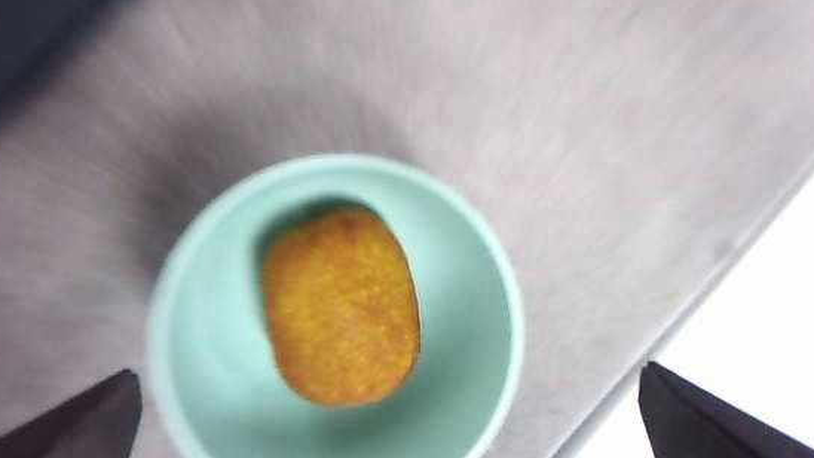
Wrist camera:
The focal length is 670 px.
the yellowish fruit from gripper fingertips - 11.0 cm
